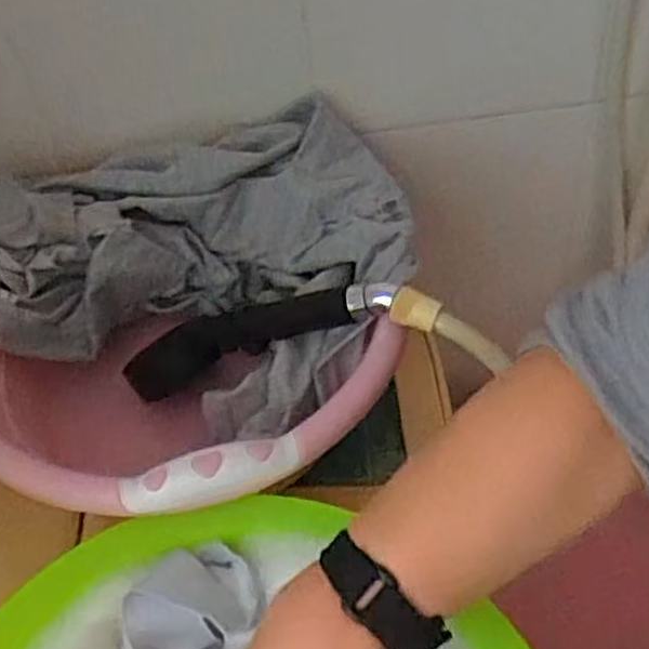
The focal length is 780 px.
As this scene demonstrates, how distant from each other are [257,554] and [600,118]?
494mm

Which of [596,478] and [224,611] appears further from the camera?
[224,611]

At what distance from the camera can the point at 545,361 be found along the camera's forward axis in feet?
1.236

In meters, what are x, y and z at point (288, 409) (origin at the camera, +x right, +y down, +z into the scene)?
(-0.028, 0.064, 0.579)

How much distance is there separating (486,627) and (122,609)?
21.9cm

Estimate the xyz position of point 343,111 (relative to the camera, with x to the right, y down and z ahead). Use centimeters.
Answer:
(1.6, -19.0, 69.7)

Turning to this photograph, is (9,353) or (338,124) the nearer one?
(9,353)

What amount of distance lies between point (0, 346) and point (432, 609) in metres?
0.417

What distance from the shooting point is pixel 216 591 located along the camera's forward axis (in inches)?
19.34

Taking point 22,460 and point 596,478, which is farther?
point 22,460

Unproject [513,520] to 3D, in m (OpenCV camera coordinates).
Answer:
(0.086, 0.090, 0.362)

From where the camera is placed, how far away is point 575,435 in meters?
0.358

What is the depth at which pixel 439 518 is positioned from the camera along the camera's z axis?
1.174 feet

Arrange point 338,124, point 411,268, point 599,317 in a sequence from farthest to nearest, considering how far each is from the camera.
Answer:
point 338,124
point 411,268
point 599,317

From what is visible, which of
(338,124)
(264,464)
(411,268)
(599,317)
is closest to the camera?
(599,317)

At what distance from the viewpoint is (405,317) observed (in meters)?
0.547

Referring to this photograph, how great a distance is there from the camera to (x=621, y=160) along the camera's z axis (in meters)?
0.740

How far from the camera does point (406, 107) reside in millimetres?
714

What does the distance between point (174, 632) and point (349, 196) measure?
361 mm

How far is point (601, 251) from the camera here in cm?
79.7

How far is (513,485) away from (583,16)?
459mm

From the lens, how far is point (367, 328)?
56.8cm

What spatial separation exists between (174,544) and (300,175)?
32.4 cm
